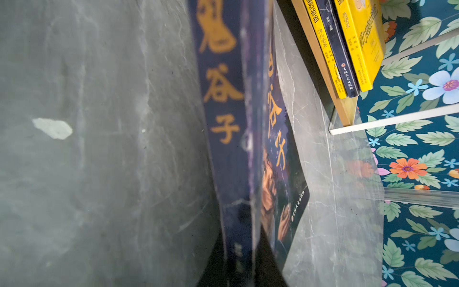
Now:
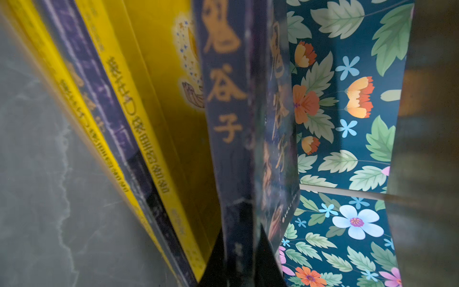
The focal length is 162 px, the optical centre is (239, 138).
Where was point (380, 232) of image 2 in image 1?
out of view
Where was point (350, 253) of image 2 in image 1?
[449, 122]
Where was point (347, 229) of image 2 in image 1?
[441, 97]
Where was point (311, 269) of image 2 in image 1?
[407, 158]
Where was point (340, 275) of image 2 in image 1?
[441, 151]
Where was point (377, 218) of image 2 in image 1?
out of view
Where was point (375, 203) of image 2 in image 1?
out of view
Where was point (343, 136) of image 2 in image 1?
[421, 5]
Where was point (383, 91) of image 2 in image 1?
out of view
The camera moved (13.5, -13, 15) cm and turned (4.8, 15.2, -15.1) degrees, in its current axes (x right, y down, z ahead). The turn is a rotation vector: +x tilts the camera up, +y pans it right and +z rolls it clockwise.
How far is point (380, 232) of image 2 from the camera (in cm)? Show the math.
Same point in image 1: out of view, so can't triangulate
Depth by eye ≈ 32.9 cm
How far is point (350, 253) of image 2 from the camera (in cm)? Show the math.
Same point in image 1: (449, 122)
Lens distortion: small, but non-square pixels can throw off triangulation
Depth by eye ≈ 38.2 cm
